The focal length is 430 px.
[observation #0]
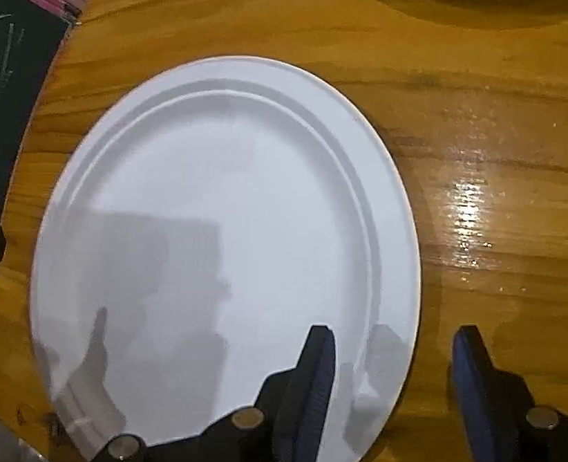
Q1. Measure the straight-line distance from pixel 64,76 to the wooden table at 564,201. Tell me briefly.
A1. Roughly 36.6 cm.

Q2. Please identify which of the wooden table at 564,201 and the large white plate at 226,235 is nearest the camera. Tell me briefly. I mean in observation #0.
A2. Should be the wooden table.

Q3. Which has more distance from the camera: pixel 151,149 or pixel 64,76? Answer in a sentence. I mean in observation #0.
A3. Pixel 64,76 is more distant.

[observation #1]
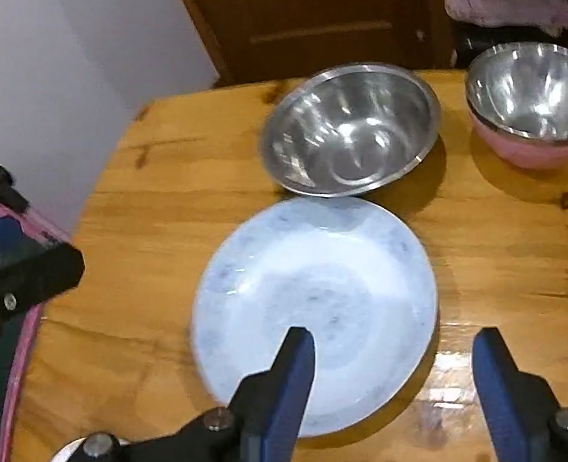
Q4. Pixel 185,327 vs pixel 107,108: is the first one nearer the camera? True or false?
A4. true

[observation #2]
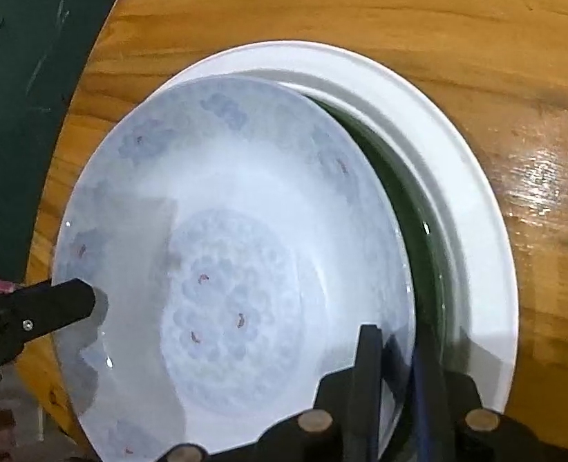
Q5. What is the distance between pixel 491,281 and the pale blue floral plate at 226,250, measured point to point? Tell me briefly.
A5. About 10.4 cm apart.

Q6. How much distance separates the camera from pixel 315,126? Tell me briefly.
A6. 13.8 cm from the camera.

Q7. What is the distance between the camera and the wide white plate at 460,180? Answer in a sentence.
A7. The wide white plate at 460,180 sits about 12.6 cm away.

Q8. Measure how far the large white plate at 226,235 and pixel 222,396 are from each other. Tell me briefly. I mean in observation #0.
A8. Roughly 7.5 cm.

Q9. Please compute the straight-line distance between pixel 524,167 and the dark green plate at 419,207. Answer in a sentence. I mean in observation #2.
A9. They're about 4.5 cm apart.

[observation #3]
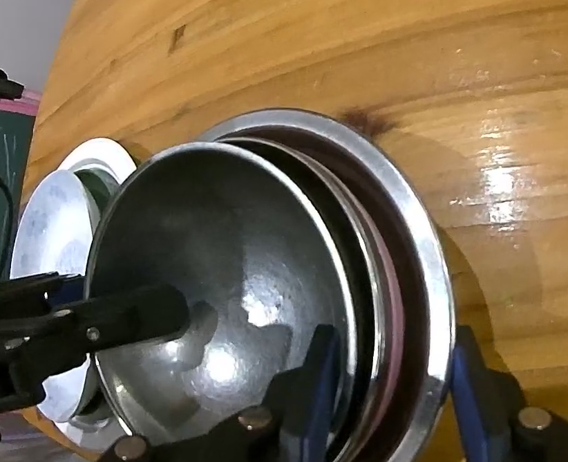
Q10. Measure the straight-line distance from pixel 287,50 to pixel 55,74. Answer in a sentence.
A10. That's roughly 38.8 cm.

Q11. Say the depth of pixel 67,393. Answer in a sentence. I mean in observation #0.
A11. Pixel 67,393 sits about 20.8 cm away.

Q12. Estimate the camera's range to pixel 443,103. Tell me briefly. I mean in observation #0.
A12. Around 18.0 cm.

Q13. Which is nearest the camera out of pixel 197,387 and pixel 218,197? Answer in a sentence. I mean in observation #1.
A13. That would be pixel 197,387.

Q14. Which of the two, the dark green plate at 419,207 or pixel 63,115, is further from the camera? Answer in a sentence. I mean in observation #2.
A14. It would be pixel 63,115.

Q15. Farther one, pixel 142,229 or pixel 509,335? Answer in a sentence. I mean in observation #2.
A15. Pixel 142,229 is further.

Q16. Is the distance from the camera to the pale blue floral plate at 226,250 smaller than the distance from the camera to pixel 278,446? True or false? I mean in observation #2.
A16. false

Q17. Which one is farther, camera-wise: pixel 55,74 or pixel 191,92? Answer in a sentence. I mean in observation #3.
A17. Pixel 55,74, it's more distant.

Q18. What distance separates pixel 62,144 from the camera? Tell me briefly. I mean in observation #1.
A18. Roughly 102.9 cm from the viewpoint.

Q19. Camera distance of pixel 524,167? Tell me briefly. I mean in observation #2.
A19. 13.3 cm.

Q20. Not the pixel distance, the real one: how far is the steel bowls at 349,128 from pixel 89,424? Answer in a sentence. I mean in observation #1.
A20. It's about 37.2 cm.

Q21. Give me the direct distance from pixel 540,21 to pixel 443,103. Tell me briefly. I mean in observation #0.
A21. ~7.6 cm

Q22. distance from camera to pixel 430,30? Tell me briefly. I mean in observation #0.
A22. About 19.2 cm.

